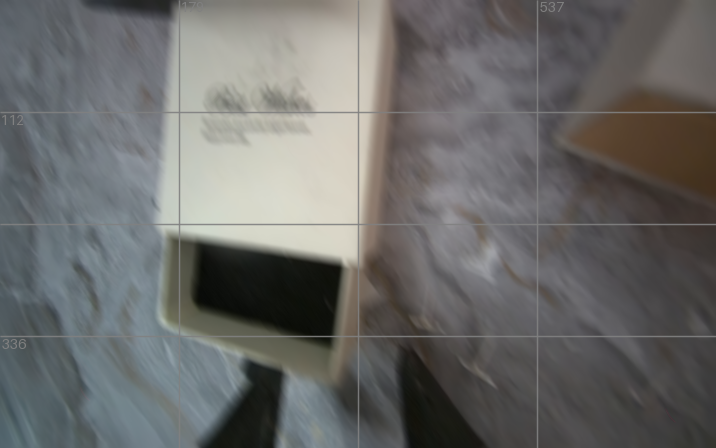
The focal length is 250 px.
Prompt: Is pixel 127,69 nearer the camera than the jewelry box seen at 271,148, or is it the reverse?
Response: Pretty sure it's the jewelry box seen at 271,148.

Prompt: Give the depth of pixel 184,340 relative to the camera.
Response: Somewhere near 133 mm.

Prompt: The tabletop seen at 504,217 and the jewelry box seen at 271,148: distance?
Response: roughly 89 mm

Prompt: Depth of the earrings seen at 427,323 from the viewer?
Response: About 98 mm from the camera.

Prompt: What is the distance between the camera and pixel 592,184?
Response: Looks like 87 mm.

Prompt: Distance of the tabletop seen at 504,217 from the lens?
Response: The tabletop seen at 504,217 sits about 94 mm away.

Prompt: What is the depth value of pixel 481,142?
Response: The camera is 98 mm from pixel 481,142.

